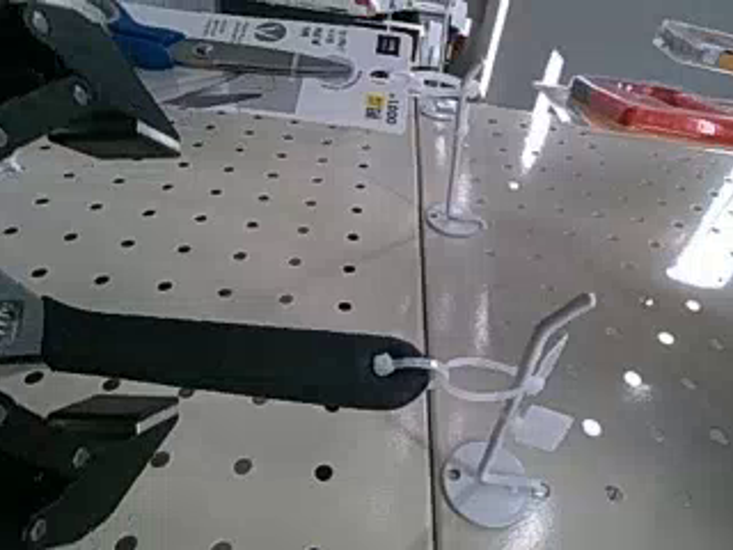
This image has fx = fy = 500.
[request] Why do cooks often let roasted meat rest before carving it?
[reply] Resting helps the meat keep more of its juices when it is cut.
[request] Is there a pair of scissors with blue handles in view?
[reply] Yes, there is.
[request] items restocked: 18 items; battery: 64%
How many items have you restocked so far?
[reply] 18 items.
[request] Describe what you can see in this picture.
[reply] A tool with a black handle hangs by a plastic tie from a hook on a pegboard display, with packaged scissors and other goods further back and dark gripper fingers at the left edge.
[request] Which is the far one, point (x=713, y=163) or the white hook seen at (x=509, y=413)?
[reply] point (x=713, y=163)
[request] distance between the spot seen at (x=218, y=356) and the white hook seen at (x=509, y=413)?
[reply] around 8.4 centimetres
[request] Find the distance between the spot seen at (x=218, y=356) and the camera.
[reply] around 12.4 centimetres
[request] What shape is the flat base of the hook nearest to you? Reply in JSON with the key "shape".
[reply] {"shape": "round"}
